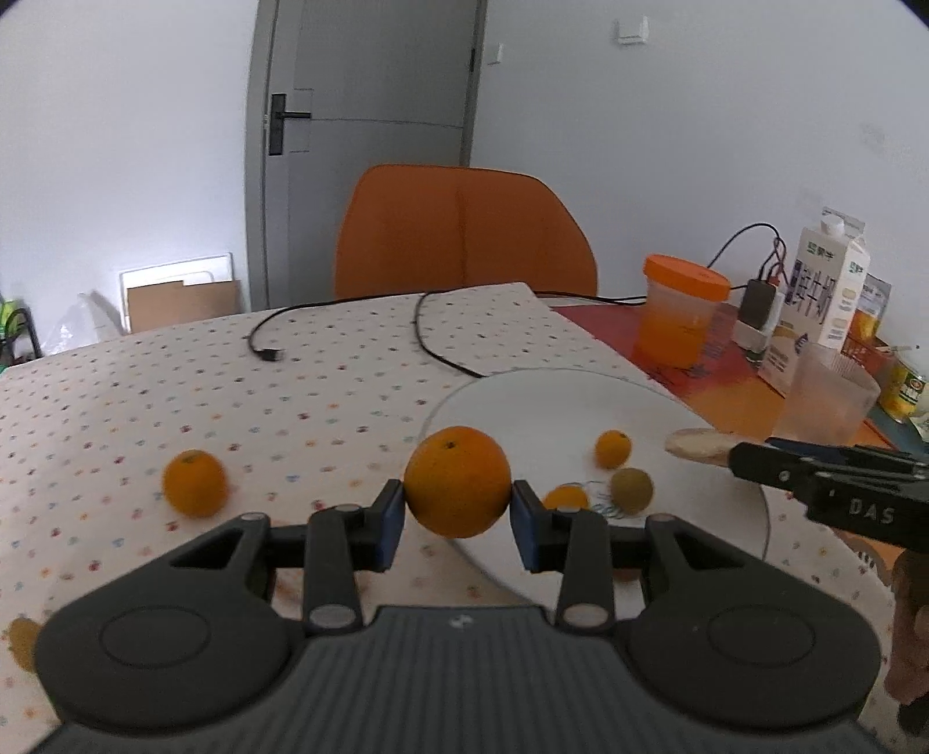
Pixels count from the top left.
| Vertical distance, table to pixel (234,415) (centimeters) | 0.0 |
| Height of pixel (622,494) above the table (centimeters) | 1.7 |
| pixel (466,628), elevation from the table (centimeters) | 12.2 |
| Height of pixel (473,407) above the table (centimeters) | 3.2 |
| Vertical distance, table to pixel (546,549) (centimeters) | 10.1 |
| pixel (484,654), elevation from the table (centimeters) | 12.5 |
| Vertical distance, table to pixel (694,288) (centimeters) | 9.1 |
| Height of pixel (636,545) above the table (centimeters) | 10.8 |
